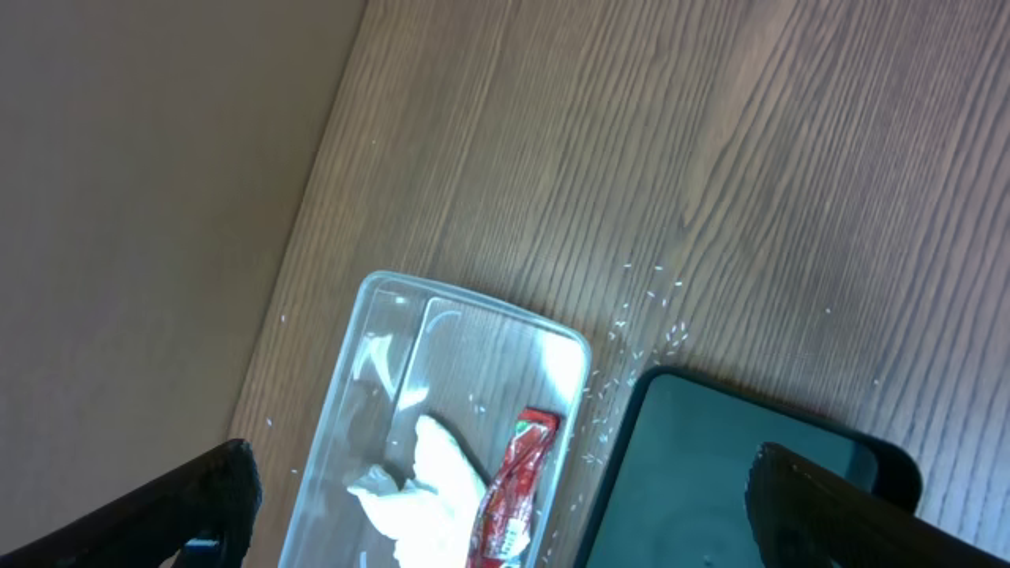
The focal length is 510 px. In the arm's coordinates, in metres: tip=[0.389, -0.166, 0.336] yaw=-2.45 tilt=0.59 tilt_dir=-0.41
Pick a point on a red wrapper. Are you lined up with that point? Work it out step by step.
Red wrapper: pixel (499, 537)
Going straight down, the gripper lands at: (625, 362)
Error right in the picture: about -0.097 m
Error up in the picture: about -0.139 m
Picture right, in the arm's axes = (cos(yaw), sin(yaw)) = (cos(-2.45), sin(-2.45)) = (-0.770, -0.638)
Picture up, in the arm's axes = (-sin(yaw), cos(yaw)) = (0.638, -0.770)
Move = error right * picture right + error up * picture up = -0.097 * (-0.770, -0.638) + (-0.139) * (0.638, -0.770) = (-0.014, 0.169) m
Goal = tip + move = (0.389, -0.166) + (-0.014, 0.169) = (0.375, 0.003) m
Length of the move = sqrt((-0.014)^2 + 0.169^2) = 0.170 m
Lined up (within 0.02 m)? 0.170 >= 0.02, so no
